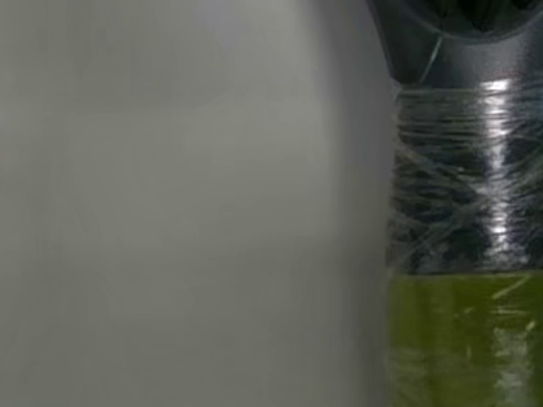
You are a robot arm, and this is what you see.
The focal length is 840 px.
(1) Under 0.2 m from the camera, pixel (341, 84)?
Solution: yes
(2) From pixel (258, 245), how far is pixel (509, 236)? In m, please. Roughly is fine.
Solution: 0.05 m
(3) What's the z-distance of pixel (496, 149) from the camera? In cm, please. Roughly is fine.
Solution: 11 cm
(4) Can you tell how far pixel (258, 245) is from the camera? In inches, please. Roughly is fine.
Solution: 6 in
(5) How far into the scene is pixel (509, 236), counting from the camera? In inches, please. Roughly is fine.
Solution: 4 in
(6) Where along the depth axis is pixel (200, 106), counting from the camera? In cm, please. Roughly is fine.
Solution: 15 cm
